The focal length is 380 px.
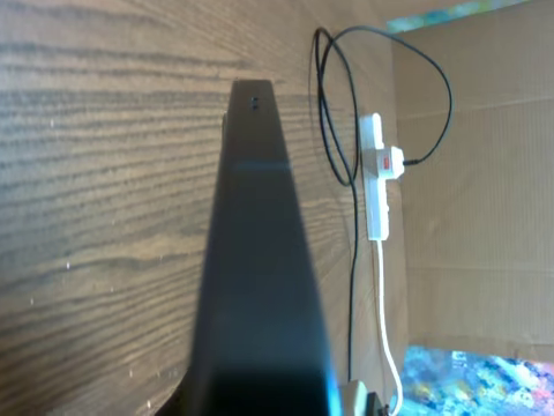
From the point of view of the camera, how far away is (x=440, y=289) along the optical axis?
976 millimetres

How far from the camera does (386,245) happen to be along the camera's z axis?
787 millimetres

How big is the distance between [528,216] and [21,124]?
3.277ft

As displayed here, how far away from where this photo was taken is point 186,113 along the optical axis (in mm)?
226

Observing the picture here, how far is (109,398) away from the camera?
0.166 m

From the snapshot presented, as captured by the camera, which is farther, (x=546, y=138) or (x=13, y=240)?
(x=546, y=138)

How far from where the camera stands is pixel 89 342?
0.158 m

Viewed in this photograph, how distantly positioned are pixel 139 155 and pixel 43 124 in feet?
0.166

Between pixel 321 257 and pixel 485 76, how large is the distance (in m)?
0.736

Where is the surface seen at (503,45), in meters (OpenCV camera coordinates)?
(0.518, -0.371, 0.879)

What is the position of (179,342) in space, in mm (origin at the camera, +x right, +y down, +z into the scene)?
(-56, 77, 210)

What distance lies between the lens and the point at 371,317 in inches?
25.09

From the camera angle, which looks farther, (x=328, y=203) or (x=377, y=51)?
(x=377, y=51)

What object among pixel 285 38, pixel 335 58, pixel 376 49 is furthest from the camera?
pixel 376 49

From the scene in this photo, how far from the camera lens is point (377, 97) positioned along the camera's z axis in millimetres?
769

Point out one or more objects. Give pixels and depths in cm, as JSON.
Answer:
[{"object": "cardboard wall", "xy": [510, 208], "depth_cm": 89.1}]

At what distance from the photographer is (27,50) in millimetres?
139

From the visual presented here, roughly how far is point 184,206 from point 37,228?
0.290 ft
